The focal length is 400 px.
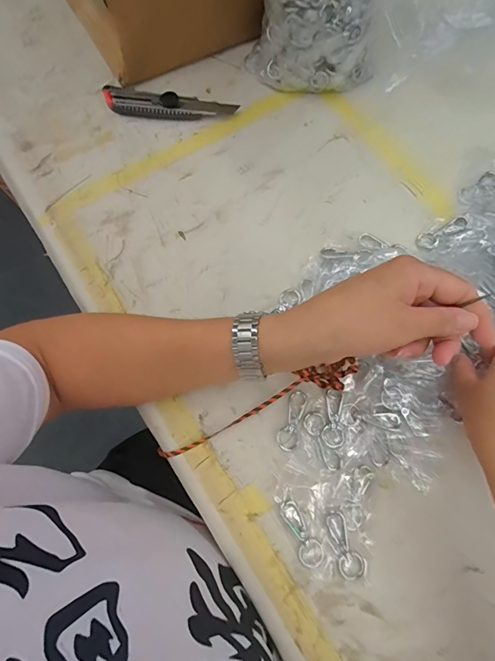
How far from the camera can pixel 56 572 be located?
0.20m

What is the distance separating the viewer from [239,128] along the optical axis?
510 millimetres

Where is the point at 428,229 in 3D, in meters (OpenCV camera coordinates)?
(0.208, -0.117, 0.458)

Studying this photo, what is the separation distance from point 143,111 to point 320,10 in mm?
233

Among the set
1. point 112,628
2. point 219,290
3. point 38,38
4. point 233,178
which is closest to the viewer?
point 112,628

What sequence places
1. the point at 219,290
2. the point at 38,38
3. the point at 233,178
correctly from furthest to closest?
the point at 38,38 → the point at 233,178 → the point at 219,290

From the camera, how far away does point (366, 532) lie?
356 millimetres

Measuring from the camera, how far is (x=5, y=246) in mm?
1459

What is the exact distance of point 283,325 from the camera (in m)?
0.30

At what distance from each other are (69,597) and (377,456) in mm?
273

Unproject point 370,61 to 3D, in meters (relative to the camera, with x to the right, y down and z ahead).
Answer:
(0.159, -0.347, 0.514)

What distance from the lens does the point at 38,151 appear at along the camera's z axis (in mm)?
484

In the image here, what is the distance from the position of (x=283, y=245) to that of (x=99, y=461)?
0.37m

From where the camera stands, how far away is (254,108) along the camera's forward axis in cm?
51.8

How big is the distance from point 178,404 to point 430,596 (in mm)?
275

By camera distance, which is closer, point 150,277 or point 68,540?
point 68,540

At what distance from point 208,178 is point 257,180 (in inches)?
2.35

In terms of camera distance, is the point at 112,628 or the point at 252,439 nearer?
the point at 112,628

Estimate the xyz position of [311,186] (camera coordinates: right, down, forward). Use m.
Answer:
(0.077, -0.172, 0.476)

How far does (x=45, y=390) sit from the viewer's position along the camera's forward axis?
1.072 ft

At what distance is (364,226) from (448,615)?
1.256ft

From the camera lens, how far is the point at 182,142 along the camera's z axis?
500 millimetres

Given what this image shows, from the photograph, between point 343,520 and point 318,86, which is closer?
point 343,520
